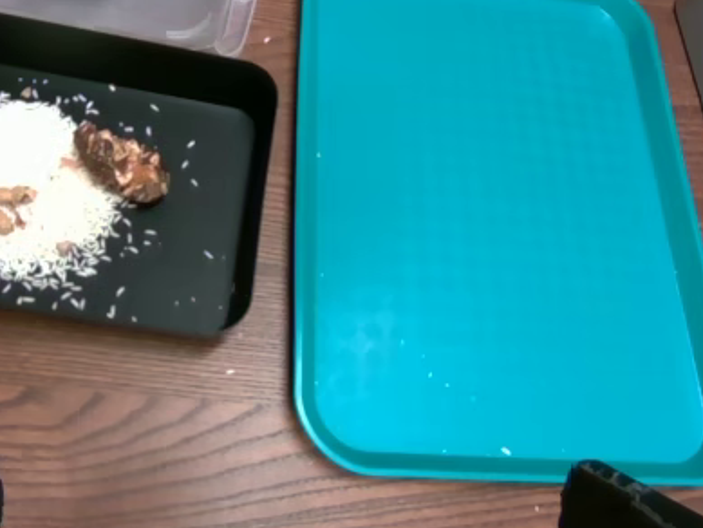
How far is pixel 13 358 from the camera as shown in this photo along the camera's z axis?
0.314 metres

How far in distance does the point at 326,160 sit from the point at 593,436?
255 millimetres

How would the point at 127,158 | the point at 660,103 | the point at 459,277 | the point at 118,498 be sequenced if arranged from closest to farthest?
the point at 118,498 → the point at 127,158 → the point at 459,277 → the point at 660,103

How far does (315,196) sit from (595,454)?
0.247 meters

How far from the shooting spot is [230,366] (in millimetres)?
348

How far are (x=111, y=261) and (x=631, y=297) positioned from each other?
362mm

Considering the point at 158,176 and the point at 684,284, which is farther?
the point at 684,284

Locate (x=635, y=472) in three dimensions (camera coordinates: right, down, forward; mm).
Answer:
(180, 134, 394)

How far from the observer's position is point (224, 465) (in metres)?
0.327

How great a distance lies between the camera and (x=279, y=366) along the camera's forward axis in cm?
35.7

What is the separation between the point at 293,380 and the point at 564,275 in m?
0.212

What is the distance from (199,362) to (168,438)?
4.7 centimetres

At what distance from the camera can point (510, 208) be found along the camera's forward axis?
444 millimetres

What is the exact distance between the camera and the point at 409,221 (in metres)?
0.416

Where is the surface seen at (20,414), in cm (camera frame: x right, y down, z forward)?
(-18.4, 8.4, 30.5)

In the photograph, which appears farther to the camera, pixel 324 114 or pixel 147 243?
pixel 324 114

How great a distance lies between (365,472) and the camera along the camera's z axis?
33.4 centimetres

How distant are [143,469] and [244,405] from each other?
6.7 centimetres

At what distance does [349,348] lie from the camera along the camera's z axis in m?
0.372

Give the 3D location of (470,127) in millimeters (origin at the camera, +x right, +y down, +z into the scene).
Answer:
(89, -103, 461)

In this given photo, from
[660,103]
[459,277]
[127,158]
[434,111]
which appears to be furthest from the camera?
[660,103]

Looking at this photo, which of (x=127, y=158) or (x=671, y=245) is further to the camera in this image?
(x=671, y=245)

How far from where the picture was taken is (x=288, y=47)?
0.444 meters
